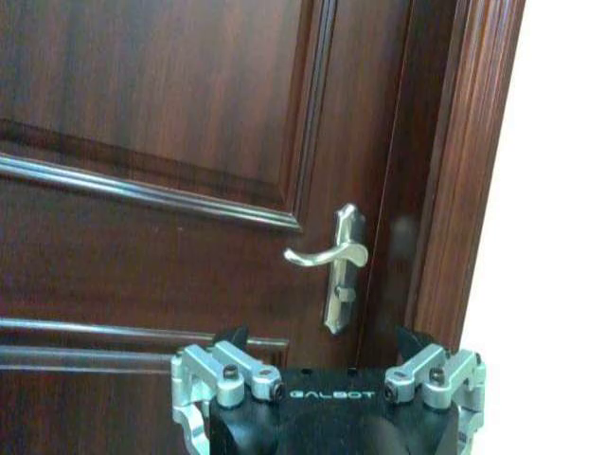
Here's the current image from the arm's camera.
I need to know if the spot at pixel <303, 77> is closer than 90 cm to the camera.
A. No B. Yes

B.

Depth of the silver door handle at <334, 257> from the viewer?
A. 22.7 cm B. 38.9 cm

B.

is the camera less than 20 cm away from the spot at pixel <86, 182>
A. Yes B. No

B.

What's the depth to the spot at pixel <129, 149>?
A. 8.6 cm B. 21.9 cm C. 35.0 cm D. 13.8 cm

C.

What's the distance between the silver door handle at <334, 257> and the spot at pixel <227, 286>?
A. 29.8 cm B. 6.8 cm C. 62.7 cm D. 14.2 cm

D.

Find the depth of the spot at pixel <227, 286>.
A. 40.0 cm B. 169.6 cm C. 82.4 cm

A.

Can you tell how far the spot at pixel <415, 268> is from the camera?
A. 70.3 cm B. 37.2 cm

B.

